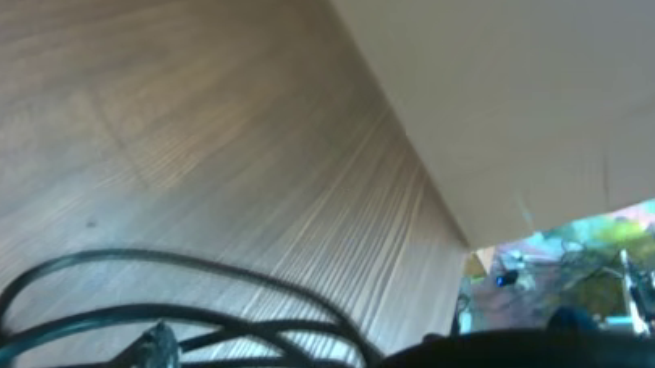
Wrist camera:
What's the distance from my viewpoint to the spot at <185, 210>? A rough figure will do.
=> roughly 422 mm
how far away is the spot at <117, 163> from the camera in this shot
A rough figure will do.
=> roughly 384 mm
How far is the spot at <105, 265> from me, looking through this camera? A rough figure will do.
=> roughly 352 mm
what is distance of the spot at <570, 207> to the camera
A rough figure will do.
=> roughly 797 mm
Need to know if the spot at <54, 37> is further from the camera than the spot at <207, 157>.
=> no
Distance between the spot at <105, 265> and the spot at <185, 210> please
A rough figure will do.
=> roughly 86 mm
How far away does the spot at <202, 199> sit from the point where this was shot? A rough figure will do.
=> roughly 442 mm
